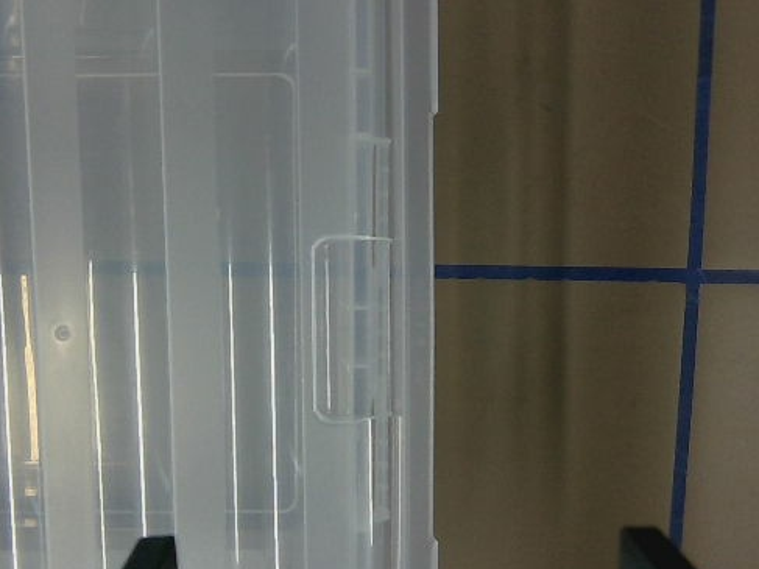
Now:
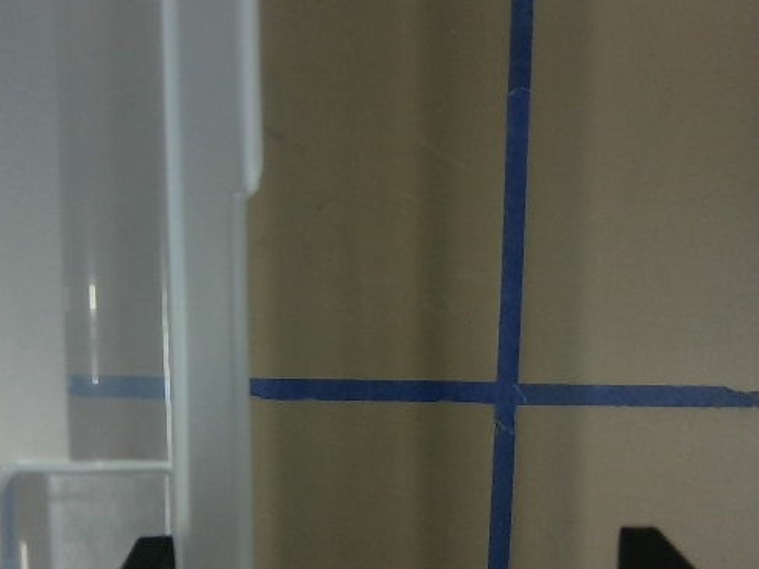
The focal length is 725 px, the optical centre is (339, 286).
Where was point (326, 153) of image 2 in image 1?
[580, 121]
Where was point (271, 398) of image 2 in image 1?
[541, 280]
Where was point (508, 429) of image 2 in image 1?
[694, 299]
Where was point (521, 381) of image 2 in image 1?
[703, 267]
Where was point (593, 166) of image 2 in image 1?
[751, 127]
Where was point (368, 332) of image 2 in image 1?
[604, 237]
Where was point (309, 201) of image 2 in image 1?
[568, 152]
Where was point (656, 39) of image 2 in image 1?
out of view
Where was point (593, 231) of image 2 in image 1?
[750, 169]
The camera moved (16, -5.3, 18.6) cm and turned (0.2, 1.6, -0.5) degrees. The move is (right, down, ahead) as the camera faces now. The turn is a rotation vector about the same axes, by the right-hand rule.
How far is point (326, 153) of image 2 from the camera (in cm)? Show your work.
Same point in image 1: (580, 121)
Lens distortion: small
Without the rotation = (580, 121) rotated by (-0.2, -1.6, 0.5) degrees = (559, 127)
Parallax in x = 559 - 326 = 233 px
Pixels from centre = 559 - 339 = 220 px
Depth = (focal length * move right - pixels from centre * move ahead) / parallax = (725 * 16 - 220 * 18.6) / 233 = (11600 - 4092) / 233 = 7508 / 233 = 32.2 cm
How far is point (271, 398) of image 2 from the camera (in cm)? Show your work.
Same point in image 1: (541, 280)
Lens distortion: small
Without the rotation = (541, 280) rotated by (-0.2, -1.6, 0.5) degrees = (519, 284)
Parallax in x = 519 - 271 = 248 px
Pixels from centre = 519 - 339 = 180 px
Depth = (focal length * move right - pixels from centre * move ahead) / parallax = (725 * 16 - 180 * 18.6) / 248 = (11600 - 3348) / 248 = 8252 / 248 = 33.3 cm
